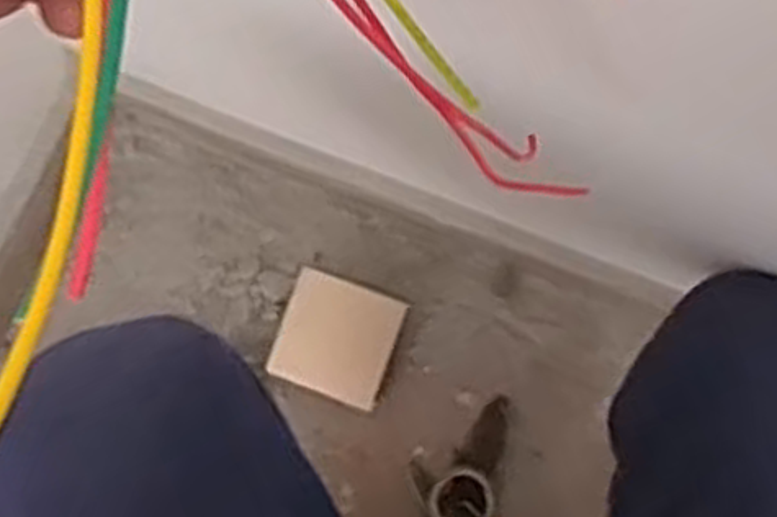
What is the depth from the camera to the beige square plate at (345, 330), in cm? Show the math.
Edges: (357, 283), (316, 394)
Real span across the line of sight ~ 8.8 cm
Span in the image = sqrt((357 - 316)**2 + (394 - 283)**2) = 118 px
Focal length ~ 1120 px
Depth = focal length * real span / span in the image = 1120 * 8.8 / 118 = 83.5 cm
